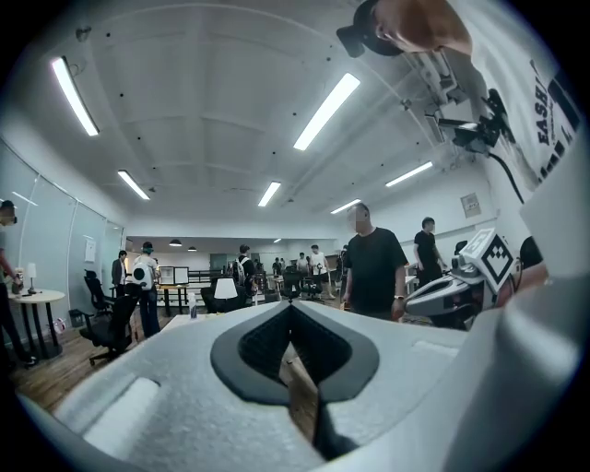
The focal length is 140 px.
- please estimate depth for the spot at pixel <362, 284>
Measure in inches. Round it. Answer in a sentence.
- The estimated depth of the spot at pixel <362, 284> from the camera is 41 in.
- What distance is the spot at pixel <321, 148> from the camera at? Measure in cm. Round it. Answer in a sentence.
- In this image, the depth of the spot at pixel <321, 148> is roughly 276 cm.
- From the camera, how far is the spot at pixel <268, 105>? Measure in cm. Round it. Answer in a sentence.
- The estimated depth of the spot at pixel <268, 105> from the camera is 183 cm.
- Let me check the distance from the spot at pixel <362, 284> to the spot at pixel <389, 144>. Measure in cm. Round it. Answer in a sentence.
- The real-world distance between the spot at pixel <362, 284> and the spot at pixel <389, 144> is approximately 316 cm.
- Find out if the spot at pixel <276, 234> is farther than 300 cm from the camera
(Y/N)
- Y
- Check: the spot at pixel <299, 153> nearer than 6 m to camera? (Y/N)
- Y
